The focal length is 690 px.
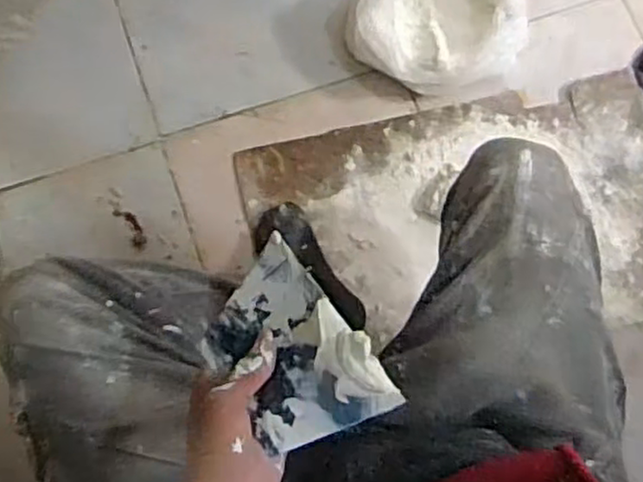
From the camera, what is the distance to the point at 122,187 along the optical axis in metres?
1.063

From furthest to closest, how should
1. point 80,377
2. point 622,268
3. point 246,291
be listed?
1. point 622,268
2. point 80,377
3. point 246,291

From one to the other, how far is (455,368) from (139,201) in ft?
2.059

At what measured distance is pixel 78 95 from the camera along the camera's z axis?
1.071 meters

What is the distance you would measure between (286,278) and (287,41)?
73.9cm

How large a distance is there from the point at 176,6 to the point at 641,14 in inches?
29.50

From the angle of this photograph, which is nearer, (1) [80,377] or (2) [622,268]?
(1) [80,377]

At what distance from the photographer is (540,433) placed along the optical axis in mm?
570

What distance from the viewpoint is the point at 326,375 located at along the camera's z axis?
1.508 ft

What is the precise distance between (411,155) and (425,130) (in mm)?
48

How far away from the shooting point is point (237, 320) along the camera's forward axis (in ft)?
1.603

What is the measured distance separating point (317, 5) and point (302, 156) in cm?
26.7

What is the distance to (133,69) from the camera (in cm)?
108.4

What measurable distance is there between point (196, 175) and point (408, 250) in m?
0.344

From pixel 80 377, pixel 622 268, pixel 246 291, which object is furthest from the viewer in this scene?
pixel 622 268

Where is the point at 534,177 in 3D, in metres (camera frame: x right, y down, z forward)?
(0.195, -0.058, 0.636)

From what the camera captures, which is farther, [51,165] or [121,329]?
[51,165]

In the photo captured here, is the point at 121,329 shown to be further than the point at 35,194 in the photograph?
No

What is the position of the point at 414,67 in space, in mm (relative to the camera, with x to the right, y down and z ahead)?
(137, -256, 1024)

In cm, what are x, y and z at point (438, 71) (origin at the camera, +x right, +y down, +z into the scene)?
(17.8, -25.8, 105.3)

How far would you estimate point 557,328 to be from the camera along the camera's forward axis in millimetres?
586

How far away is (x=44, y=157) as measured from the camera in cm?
106.4

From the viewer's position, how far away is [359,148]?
107.7 cm
